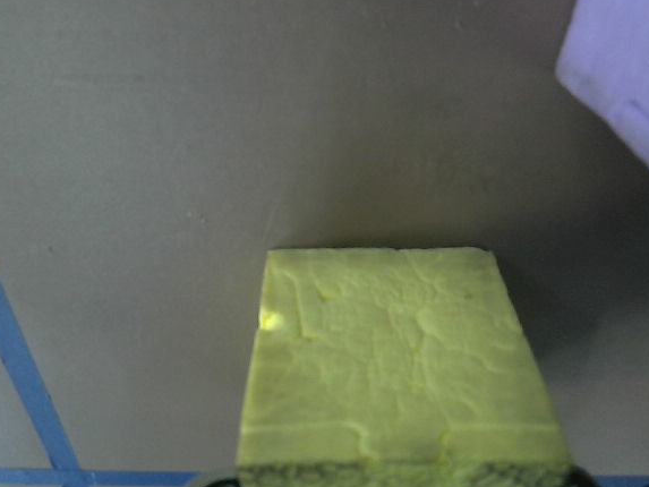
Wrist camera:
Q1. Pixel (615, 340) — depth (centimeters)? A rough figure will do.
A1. 16 cm

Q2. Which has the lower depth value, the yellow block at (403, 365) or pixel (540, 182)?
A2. the yellow block at (403, 365)

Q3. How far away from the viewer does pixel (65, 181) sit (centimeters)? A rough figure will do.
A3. 13 cm

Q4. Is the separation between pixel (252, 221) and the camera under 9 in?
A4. yes

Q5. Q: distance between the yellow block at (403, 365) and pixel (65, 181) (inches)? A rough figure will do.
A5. 4 in

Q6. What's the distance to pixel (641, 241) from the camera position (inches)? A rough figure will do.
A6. 5 in

